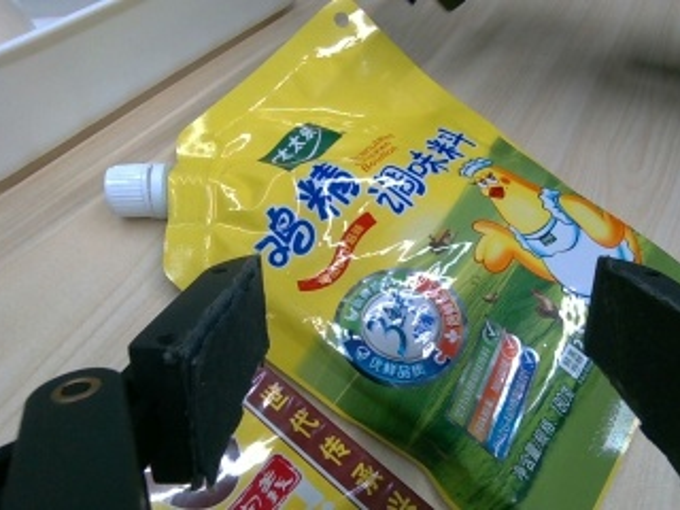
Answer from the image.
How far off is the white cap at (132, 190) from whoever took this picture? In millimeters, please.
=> 167 mm
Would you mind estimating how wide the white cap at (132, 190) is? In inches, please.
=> 0.9 in
